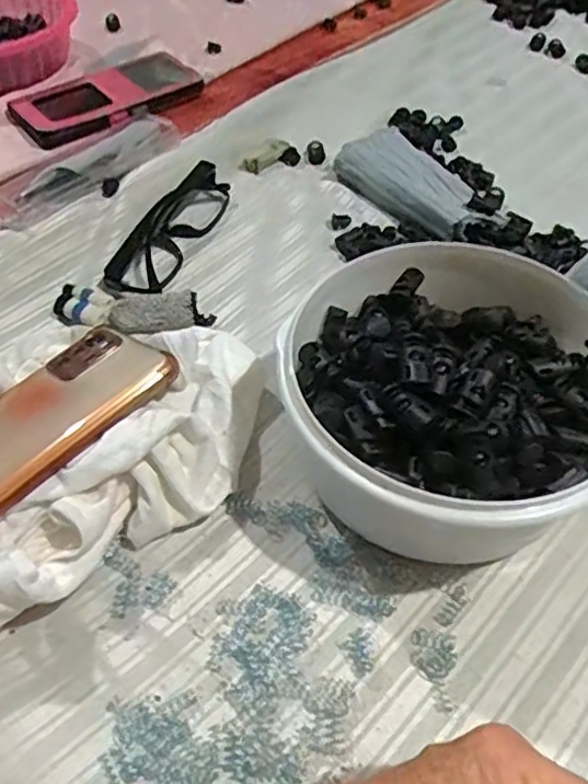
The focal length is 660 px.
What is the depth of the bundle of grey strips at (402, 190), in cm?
48.1
